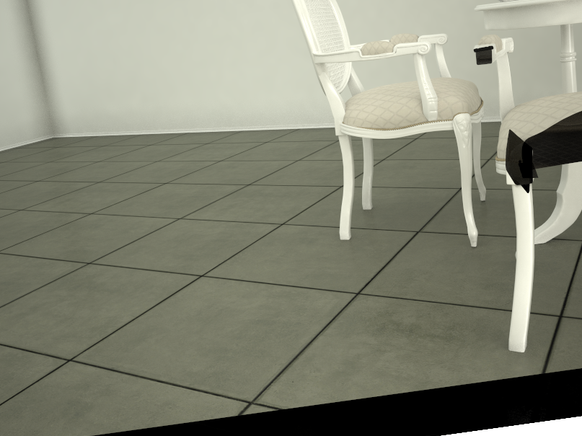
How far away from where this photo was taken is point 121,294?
226cm

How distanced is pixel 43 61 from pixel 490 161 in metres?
5.12

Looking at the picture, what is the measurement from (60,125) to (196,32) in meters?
2.18

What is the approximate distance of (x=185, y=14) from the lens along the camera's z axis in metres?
5.58

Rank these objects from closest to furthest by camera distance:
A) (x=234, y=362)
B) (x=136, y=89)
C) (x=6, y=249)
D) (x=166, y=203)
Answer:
(x=234, y=362), (x=6, y=249), (x=166, y=203), (x=136, y=89)

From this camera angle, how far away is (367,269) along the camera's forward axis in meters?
2.20

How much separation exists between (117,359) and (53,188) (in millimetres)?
2695

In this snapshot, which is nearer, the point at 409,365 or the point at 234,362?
the point at 409,365

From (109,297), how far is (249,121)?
3547 millimetres

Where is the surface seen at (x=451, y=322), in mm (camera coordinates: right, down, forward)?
(434, 281, 1775)

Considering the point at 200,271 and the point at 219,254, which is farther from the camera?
the point at 219,254

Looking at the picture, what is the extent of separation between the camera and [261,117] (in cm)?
553

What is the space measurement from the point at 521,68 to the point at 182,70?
118 inches

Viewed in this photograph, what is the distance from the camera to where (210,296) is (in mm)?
2148

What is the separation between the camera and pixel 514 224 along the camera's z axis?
8.04 feet

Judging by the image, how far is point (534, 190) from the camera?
2.83 meters

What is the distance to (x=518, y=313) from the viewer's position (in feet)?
5.15

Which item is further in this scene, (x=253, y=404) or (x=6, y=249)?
(x=6, y=249)

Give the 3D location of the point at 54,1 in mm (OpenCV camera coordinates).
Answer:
(-2436, -2225, 6320)

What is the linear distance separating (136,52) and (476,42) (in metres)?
3.23

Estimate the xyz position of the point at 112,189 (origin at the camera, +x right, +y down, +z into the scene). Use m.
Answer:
(-1.11, -0.18, 3.95)

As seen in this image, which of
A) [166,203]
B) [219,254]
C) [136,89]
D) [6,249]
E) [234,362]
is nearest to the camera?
[234,362]

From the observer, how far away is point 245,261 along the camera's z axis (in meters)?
2.42
